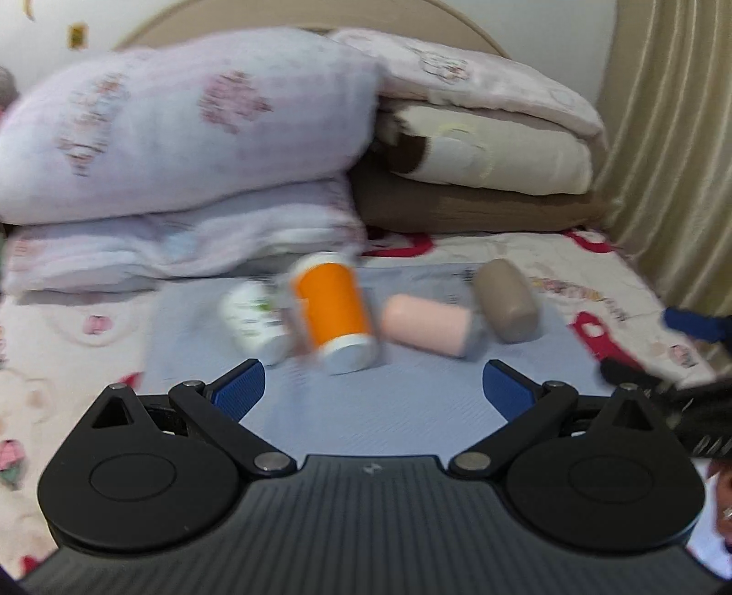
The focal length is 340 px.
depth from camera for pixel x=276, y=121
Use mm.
Close to 368 mm.
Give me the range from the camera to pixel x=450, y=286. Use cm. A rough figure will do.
It's about 53 cm away.
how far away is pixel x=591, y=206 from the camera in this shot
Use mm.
714 mm from the camera.
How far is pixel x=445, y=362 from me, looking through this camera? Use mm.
It's about 415 mm away.
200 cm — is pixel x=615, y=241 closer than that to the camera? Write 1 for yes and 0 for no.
1
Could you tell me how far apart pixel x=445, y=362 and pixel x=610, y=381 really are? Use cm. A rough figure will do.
It comes to 26 cm.
